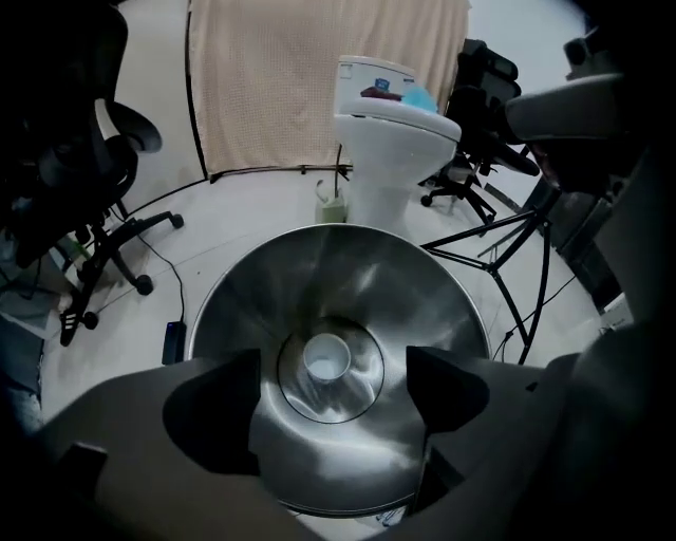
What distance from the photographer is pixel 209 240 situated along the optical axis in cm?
53.3

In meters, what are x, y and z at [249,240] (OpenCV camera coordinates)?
(-0.339, -0.112, 0.552)

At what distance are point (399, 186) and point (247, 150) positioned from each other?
1118 mm

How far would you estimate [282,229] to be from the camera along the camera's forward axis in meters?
0.607

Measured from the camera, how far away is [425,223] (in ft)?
2.701

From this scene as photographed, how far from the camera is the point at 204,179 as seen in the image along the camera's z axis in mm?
914

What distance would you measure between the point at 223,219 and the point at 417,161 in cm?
78.2

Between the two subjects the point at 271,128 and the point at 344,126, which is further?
the point at 271,128

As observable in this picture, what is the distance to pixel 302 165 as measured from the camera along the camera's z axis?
3.482ft

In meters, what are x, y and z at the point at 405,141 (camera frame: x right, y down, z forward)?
(0.137, -0.271, 0.268)

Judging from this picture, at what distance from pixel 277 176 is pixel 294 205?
1.444 feet

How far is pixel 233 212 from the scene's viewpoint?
0.658m

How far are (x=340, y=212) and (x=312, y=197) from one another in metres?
0.325

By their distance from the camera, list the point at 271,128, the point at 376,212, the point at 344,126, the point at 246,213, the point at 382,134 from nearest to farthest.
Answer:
the point at 382,134, the point at 344,126, the point at 376,212, the point at 246,213, the point at 271,128

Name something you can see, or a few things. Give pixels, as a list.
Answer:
- small paper cup (325, 357)

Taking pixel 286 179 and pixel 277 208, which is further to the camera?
pixel 286 179

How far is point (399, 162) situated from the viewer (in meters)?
0.320

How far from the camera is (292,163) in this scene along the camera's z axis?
3.397 feet
